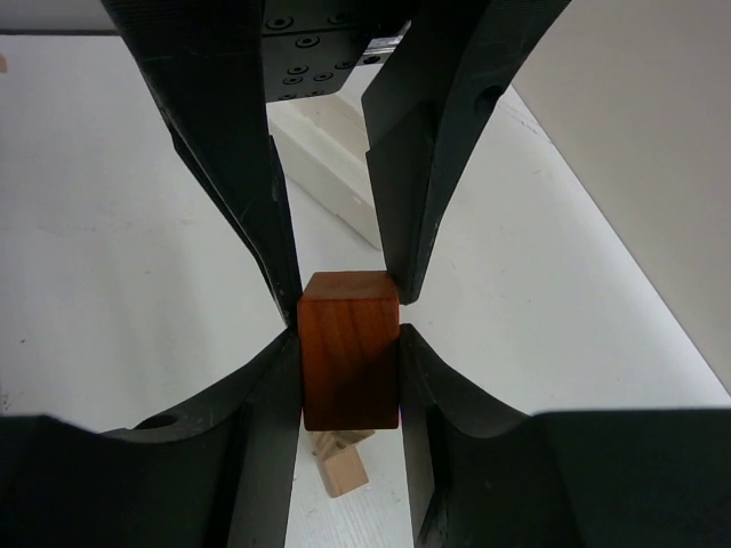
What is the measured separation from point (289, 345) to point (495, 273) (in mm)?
434

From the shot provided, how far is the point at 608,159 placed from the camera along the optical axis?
23.78 inches

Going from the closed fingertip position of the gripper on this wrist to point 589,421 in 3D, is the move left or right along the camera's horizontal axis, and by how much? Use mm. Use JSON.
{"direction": "right", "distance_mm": 22}

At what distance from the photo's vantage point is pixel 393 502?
37.1 cm

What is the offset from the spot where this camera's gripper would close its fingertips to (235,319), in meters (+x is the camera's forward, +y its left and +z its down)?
(0.262, 0.115, 0.019)

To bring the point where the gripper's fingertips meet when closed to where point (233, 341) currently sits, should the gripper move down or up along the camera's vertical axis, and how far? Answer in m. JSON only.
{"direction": "down", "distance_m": 0.038}

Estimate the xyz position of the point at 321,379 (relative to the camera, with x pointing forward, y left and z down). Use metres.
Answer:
(0.137, 0.014, 0.031)

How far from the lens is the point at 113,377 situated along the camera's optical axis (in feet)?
1.178

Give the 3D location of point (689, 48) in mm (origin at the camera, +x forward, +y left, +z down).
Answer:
(490, -353, -251)

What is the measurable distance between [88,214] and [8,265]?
3.05 inches

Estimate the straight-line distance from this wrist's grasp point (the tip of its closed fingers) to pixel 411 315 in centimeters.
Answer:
32.0

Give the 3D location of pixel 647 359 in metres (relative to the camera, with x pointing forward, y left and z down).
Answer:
(0.523, -0.327, 0.096)

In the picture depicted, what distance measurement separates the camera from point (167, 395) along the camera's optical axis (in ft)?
1.193

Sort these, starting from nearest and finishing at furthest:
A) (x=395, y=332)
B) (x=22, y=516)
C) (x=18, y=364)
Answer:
(x=22, y=516), (x=395, y=332), (x=18, y=364)

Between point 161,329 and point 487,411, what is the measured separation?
0.369 m

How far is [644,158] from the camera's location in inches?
22.03

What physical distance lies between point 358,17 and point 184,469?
0.354 feet

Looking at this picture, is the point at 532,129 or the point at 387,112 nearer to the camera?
the point at 387,112

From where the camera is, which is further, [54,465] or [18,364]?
[18,364]

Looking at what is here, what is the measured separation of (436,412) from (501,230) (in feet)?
1.689

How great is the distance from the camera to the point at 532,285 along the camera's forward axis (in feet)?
1.738

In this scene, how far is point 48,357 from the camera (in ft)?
1.158

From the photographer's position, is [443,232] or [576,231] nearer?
[443,232]

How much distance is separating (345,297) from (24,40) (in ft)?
1.932

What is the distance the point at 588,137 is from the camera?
0.623m

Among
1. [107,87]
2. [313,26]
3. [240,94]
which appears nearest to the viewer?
[240,94]

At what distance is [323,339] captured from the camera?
0.135 metres
